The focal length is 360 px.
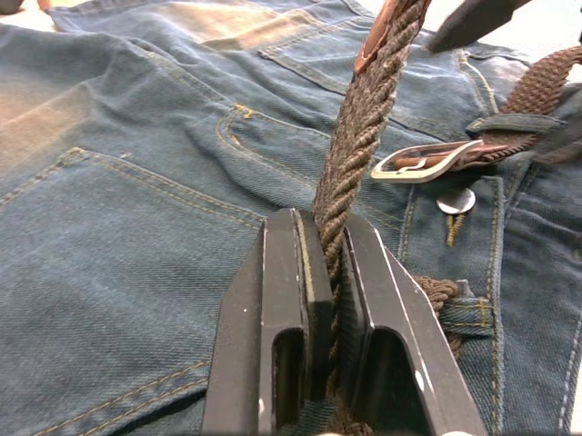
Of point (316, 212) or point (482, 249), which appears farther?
point (482, 249)

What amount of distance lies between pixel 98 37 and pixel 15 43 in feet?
0.333

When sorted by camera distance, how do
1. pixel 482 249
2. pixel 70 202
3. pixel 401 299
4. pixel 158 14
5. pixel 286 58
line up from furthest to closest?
pixel 158 14, pixel 286 58, pixel 70 202, pixel 482 249, pixel 401 299

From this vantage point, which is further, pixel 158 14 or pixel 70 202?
pixel 158 14

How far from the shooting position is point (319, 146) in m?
0.225

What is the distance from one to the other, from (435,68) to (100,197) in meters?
0.284

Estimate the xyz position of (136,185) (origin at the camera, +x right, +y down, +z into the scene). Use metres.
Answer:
(-0.092, -0.018, 0.218)

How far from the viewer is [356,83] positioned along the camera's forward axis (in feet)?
0.287

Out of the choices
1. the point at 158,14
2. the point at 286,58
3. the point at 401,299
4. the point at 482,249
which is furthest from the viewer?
the point at 158,14

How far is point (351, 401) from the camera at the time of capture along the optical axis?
0.211 ft

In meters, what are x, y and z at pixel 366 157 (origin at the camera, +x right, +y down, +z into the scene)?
(0.016, -0.012, 0.073)

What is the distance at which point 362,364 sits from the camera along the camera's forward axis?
61 millimetres

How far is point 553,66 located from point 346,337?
0.234 meters

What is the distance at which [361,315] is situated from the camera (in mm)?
60

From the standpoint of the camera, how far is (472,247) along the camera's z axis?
164mm

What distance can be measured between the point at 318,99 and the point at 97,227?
0.572 feet

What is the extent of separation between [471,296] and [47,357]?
175 mm

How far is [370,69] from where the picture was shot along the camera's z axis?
82mm

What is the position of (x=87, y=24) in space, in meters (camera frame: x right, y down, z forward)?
(-0.214, -0.204, 0.380)

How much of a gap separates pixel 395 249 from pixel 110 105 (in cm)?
23.1

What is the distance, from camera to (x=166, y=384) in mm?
136

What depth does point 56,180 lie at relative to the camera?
0.738 ft

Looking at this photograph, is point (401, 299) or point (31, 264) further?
point (31, 264)
